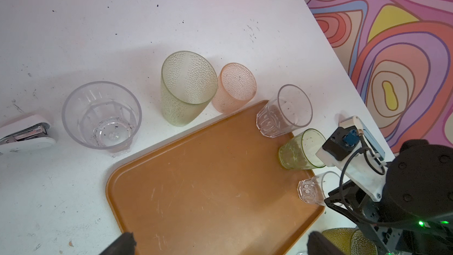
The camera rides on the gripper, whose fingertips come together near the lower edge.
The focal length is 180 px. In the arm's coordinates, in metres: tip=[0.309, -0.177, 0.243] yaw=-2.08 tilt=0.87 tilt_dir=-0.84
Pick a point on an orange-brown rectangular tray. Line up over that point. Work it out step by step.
Orange-brown rectangular tray: at (209, 205)
Spot straight below the gripper: (167, 222)
Gap right in the image ≈ 0.071 m
Gap up in the image ≈ 0.023 m
Image right, in the arm's axes = (cos(yaw), sin(yaw)) = (cos(-2.08), sin(-2.08)) = (-0.487, -0.873)
Image up, in the arm's axes = (-sin(yaw), cos(yaw)) = (0.873, -0.487)
Move = gap right · image right + gap up · image up = 0.071 · (-0.487, -0.873) + 0.023 · (0.873, -0.487) = (-0.014, -0.073) m
Goal = tip + move = (0.309, -0.177) + (-0.014, -0.073) = (0.295, -0.250) m
Length of the move = √((-0.014)² + (-0.073)²) = 0.074 m
Lined up before the move (within 0.02 m)? 0.074 ≥ 0.02, so no
